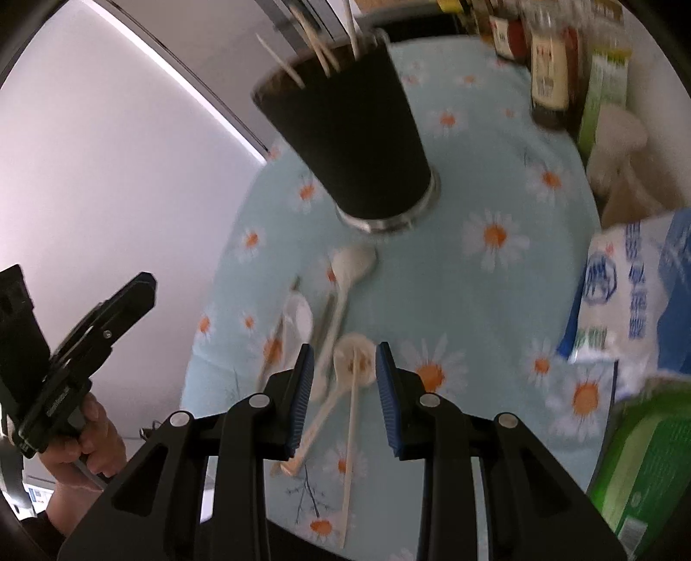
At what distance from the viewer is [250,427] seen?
6.5 centimetres

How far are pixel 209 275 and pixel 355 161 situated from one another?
5.133 ft

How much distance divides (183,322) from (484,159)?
5.281 ft

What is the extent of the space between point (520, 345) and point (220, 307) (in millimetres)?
339

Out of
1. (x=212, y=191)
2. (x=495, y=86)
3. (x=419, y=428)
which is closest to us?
(x=419, y=428)

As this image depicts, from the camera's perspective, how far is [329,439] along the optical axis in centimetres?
20.3

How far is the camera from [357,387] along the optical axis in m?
0.207

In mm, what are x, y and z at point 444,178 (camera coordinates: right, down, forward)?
(106, -112, 247)

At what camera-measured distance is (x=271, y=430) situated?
0.069m

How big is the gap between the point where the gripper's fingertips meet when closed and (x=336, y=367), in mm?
97

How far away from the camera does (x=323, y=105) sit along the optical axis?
135 millimetres

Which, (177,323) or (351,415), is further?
(177,323)

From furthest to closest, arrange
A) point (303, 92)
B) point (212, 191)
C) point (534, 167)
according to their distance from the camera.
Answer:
point (212, 191)
point (534, 167)
point (303, 92)

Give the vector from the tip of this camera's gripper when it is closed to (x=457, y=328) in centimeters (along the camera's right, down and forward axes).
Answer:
(8.9, -0.3, 6.5)

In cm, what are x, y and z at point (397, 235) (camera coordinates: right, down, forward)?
(5.2, -4.9, 24.8)

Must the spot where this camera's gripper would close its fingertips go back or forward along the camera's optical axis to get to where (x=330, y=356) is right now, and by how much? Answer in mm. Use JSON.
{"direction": "forward", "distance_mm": 101}

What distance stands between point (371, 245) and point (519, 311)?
0.150 m

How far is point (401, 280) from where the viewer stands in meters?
0.230

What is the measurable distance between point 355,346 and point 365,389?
0.125ft

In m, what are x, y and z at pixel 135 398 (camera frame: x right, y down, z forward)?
(-1.156, 0.624, 1.040)

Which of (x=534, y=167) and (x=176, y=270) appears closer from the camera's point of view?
(x=534, y=167)

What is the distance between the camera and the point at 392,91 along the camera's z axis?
0.142 m

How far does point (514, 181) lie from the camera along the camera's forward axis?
0.210 m

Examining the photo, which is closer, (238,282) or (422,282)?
(422,282)

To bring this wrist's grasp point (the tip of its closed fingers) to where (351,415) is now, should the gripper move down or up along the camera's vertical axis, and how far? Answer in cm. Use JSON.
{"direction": "down", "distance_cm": 7.1}

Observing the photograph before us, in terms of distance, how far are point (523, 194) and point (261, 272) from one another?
30.2 cm

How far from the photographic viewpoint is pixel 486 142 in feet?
0.785
